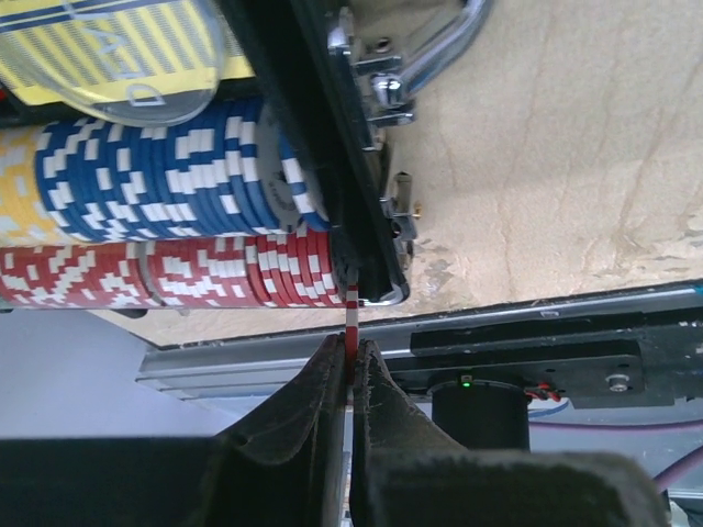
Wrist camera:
The spot at (229, 371) has a depth from the camera of 39.8 centimeters.
The spot at (424, 139) and the spot at (17, 137) sit about 11.9 centimeters from each other.
Relative to the camera, the spot at (377, 331) sits at a depth of 31.2 centimeters.
